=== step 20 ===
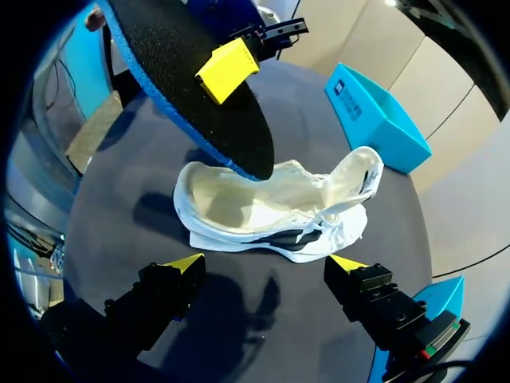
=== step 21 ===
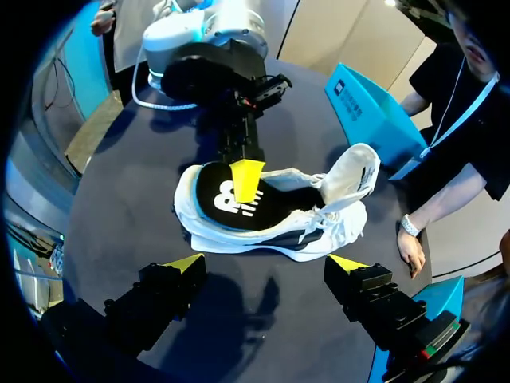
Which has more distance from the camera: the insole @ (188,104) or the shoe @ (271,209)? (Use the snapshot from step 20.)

The shoe

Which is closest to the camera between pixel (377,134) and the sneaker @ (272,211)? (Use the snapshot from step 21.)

The sneaker @ (272,211)

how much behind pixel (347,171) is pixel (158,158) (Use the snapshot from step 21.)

9.5cm

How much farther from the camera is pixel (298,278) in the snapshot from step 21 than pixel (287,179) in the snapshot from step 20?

4.6cm

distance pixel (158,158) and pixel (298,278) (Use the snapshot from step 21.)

31.4cm

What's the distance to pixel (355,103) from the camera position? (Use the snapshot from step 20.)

37.9cm

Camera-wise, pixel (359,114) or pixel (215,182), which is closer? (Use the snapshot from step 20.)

Pixel (215,182)

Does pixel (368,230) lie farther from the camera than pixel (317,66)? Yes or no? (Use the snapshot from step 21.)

No

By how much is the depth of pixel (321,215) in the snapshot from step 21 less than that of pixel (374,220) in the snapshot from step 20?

15.0cm

